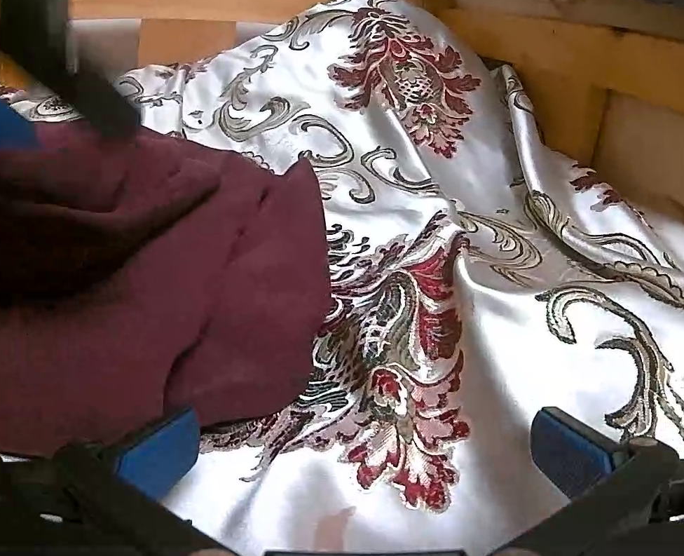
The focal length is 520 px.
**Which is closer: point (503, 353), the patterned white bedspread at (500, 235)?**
point (503, 353)

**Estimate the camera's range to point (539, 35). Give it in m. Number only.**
0.444

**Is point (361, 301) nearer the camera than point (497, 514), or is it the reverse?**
point (497, 514)

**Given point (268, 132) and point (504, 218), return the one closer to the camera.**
point (504, 218)

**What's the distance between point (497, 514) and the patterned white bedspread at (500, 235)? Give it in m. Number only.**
0.205

